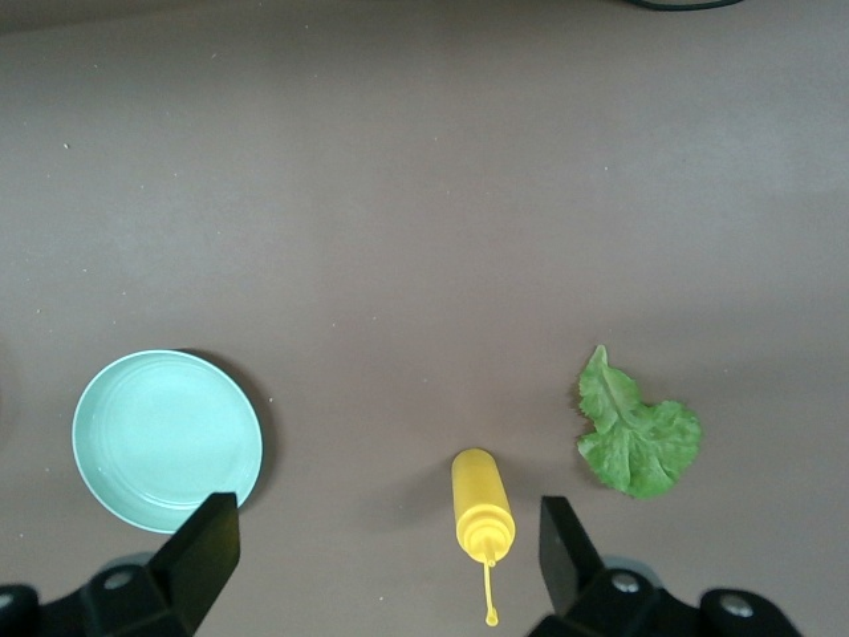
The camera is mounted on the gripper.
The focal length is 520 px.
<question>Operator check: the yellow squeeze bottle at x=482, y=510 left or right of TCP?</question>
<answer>right</answer>
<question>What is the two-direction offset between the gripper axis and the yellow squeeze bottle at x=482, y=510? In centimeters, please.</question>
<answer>right: 5.7 centimeters / down: 12.2 centimeters</answer>
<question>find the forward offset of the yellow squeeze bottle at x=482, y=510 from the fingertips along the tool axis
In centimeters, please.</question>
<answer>23.7 centimeters</answer>
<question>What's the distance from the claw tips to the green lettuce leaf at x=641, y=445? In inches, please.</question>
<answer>17.4 inches</answer>
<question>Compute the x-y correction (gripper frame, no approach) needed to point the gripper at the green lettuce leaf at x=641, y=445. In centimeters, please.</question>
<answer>right: 23.7 centimeters / down: 11.2 centimeters</answer>
